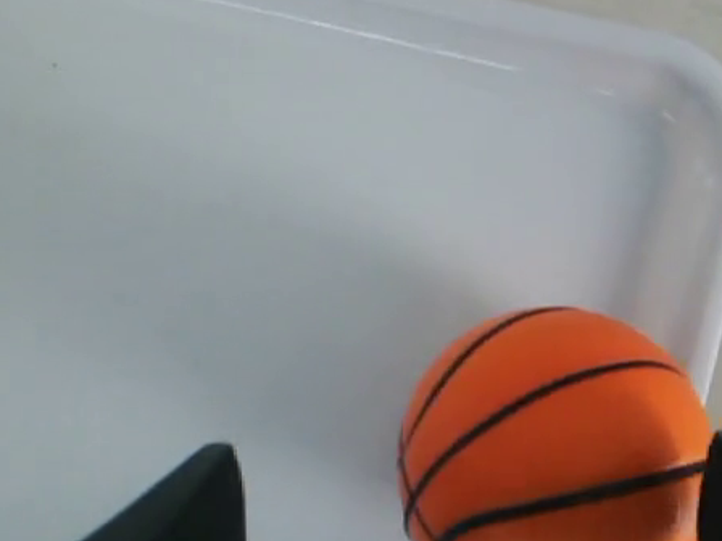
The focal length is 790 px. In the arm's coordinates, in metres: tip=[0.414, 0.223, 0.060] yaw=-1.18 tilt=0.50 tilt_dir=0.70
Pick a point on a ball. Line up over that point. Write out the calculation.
Ball: pixel (556, 470)
Spot straight below the gripper: (473, 492)
Gap right in the picture ≈ 0.013 m
Gap up in the picture ≈ 0.003 m
Picture right, in the arm's axes = (cos(yaw), sin(yaw)) = (cos(-1.18), sin(-1.18)) = (0.381, -0.925)
Picture up, in the arm's axes = (-sin(yaw), cos(yaw)) = (0.925, 0.381)
Move = gap right · picture right + gap up · picture up = 0.013 · (0.381, -0.925) + 0.003 · (0.925, 0.381) = (0.008, -0.011) m
Target = tip + move = (0.414, 0.223) + (0.008, -0.011) = (0.422, 0.212) m
Distance to move = √(0.008² + (-0.011)²) = 0.014 m
Lined up before moving (within 0.02 m)? 0.014 < 0.02, so yes
